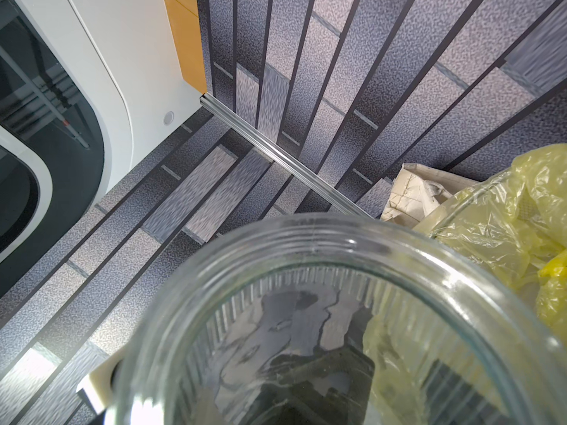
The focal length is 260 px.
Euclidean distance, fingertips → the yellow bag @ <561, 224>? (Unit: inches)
10.2
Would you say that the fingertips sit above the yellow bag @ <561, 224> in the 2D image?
no
